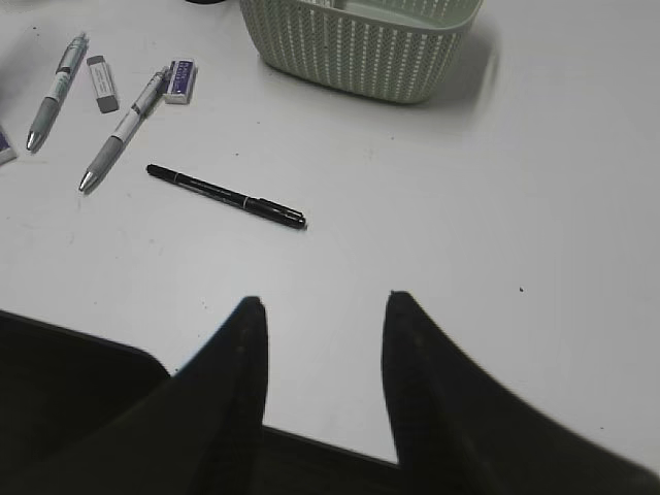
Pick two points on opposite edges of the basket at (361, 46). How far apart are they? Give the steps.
Actual size ≈ 17.5 cm
Edge pixels: (258, 52), (457, 52)
Size in pixels = 457 - 258 = 199 px
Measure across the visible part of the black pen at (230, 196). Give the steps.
Actual size ≈ 13.8 cm
Edge pixels: (146, 167), (306, 223)
Size in pixels = sqrt((306 - 146)^2 + (223 - 167)^2) = 170 px
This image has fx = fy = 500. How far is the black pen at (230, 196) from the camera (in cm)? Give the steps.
Distance from the camera = focal length * actual size / size in pixels = 500 * 13.8 / 170 = 40.6 cm
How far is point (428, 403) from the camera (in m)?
0.081
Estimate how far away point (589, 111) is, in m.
0.444
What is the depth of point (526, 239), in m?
0.376
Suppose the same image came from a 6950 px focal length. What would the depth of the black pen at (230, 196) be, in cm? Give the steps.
Distance from the camera = focal length * actual size / size in pixels = 6950 * 13.8 / 170 = 564.2 cm
